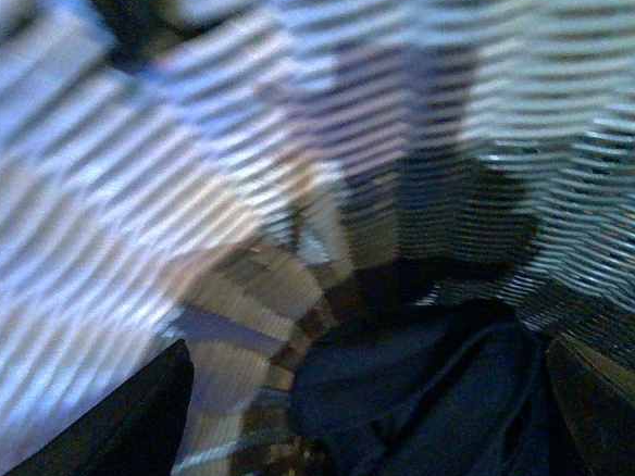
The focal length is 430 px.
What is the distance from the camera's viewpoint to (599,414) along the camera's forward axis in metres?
0.08

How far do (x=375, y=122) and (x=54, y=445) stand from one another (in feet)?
0.46

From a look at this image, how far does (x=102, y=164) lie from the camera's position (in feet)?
0.42

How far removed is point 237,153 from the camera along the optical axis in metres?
0.16

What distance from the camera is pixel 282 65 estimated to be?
0.13 m

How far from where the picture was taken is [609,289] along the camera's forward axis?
0.28 m

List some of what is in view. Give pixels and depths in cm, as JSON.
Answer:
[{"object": "clothes", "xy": [444, 406], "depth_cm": 29.8}, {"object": "woven basket", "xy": [138, 178], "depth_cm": 13.8}]

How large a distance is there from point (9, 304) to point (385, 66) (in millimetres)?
135

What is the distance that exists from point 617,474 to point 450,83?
12.0 centimetres

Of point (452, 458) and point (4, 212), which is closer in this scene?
point (4, 212)

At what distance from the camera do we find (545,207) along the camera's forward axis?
0.23 metres

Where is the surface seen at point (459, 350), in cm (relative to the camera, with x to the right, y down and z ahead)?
(10.2, 8.1, 30.8)

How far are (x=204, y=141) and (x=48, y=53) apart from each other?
5.3cm

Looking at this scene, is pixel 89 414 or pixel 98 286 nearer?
pixel 89 414

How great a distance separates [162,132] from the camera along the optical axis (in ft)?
0.43

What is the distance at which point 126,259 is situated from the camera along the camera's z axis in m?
0.15

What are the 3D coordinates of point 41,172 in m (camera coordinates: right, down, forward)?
(-0.074, -0.018, 0.116)

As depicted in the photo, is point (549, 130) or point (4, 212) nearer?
point (4, 212)
